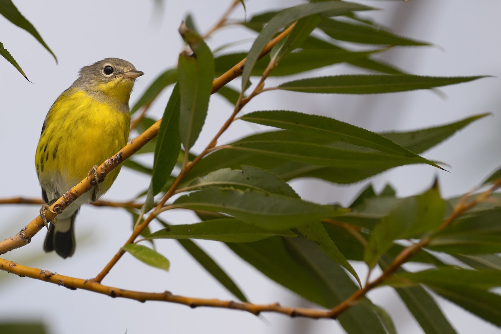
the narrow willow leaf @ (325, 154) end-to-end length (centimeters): 9.5
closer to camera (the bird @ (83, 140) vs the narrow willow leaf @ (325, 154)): narrow willow leaf
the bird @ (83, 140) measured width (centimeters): 4.8
